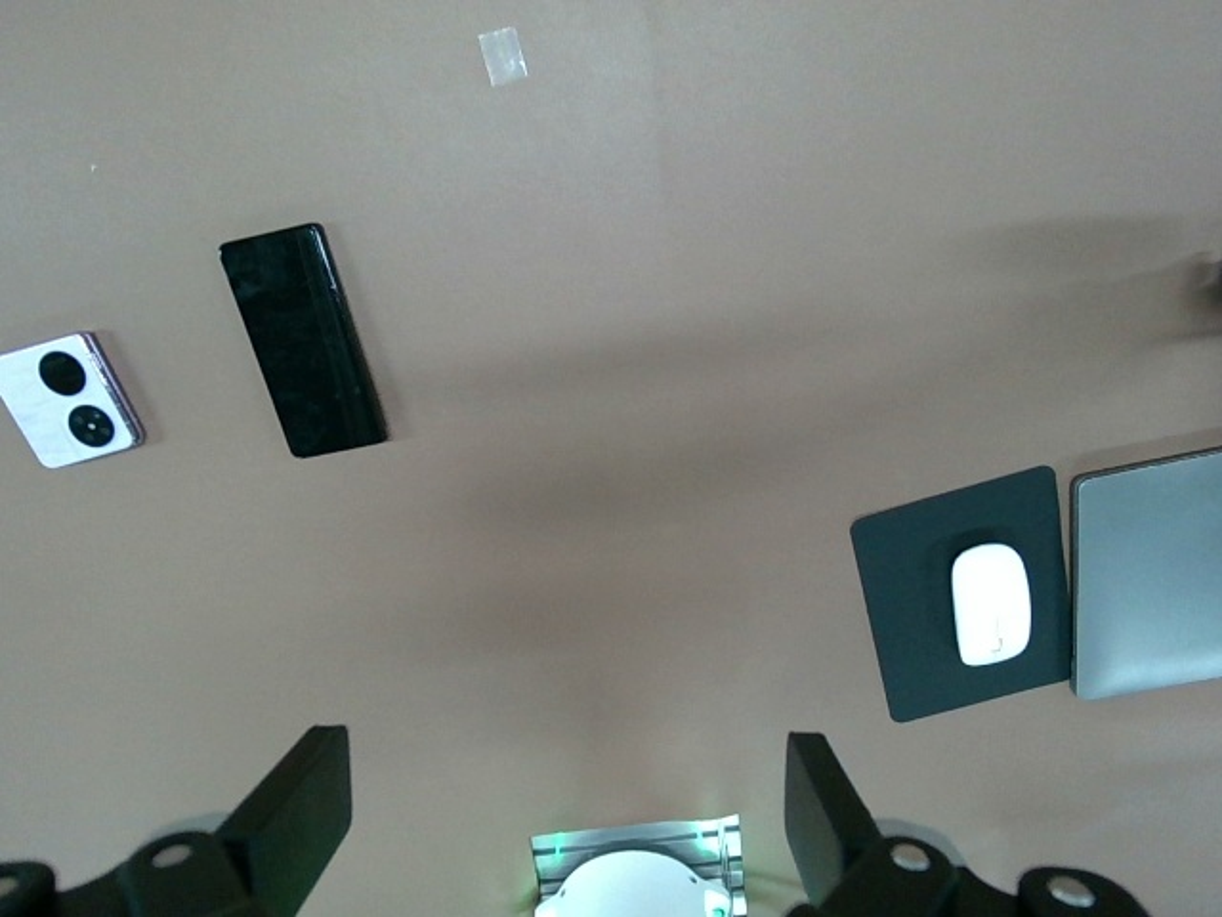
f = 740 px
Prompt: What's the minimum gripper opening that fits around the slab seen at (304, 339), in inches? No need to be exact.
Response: 3in.

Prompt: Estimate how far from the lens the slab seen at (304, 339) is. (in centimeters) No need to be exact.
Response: 52cm.

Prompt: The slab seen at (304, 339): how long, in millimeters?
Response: 155mm.

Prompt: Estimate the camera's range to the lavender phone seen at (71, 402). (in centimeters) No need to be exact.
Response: 52cm.

